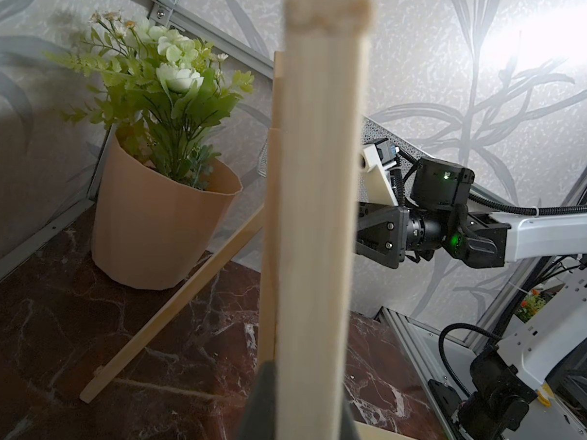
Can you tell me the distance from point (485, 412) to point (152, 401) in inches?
20.99

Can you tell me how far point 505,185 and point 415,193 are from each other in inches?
19.20

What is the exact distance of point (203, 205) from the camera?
0.451 meters

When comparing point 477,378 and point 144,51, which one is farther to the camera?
point 477,378

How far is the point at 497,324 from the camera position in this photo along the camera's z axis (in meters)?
0.921

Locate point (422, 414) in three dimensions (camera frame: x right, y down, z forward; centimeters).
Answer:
(22.8, 31.7, 60.4)

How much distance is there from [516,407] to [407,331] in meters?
0.299

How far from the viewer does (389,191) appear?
0.417 m

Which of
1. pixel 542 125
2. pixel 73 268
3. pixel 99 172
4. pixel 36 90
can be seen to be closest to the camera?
pixel 36 90

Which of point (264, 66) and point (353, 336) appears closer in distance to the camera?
point (264, 66)

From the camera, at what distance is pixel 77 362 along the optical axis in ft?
1.227

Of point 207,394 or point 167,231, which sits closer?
point 207,394

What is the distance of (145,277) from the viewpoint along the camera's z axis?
48.9cm

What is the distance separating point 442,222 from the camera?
18.23 inches

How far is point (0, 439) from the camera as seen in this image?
0.953 ft

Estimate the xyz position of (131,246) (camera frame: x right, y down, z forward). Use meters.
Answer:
(-0.224, 0.033, 0.458)

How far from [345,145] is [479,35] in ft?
2.642

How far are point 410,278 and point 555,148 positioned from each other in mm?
456

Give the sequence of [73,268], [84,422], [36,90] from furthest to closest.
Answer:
1. [73,268]
2. [36,90]
3. [84,422]

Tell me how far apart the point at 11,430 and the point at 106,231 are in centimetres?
22.6

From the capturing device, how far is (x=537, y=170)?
0.790 meters

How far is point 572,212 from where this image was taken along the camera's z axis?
1.578 ft

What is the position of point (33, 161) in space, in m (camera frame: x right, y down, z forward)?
(-0.345, -0.074, 0.432)
